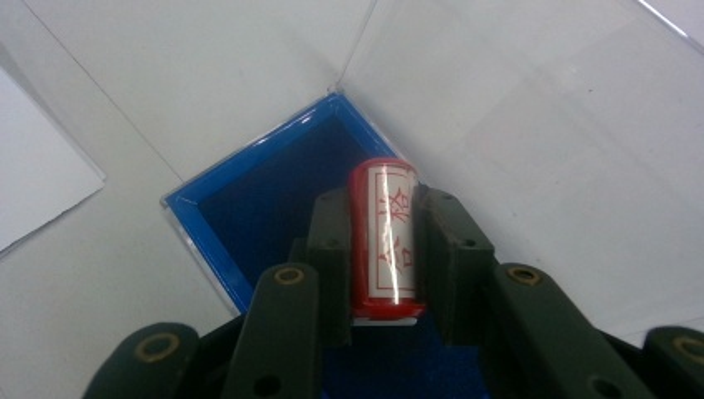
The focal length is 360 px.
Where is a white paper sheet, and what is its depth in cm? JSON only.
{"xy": [50, 178], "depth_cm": 14.8}
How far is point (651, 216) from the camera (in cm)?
16.3
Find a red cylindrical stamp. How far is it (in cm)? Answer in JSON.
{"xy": [384, 178], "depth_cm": 9.6}
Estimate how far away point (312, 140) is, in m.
0.147
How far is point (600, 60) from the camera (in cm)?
19.1
